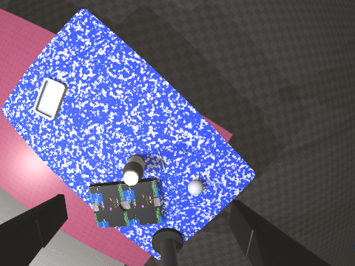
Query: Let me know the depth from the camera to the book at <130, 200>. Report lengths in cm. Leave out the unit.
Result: 50.9
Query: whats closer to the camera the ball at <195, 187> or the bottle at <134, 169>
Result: bottle
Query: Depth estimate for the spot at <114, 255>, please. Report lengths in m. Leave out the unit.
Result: 0.554
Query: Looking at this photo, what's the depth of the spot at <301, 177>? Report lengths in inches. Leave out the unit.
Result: 53.8
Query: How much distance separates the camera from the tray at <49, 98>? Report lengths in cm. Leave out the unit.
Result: 48.1
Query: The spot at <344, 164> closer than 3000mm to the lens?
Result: Yes.
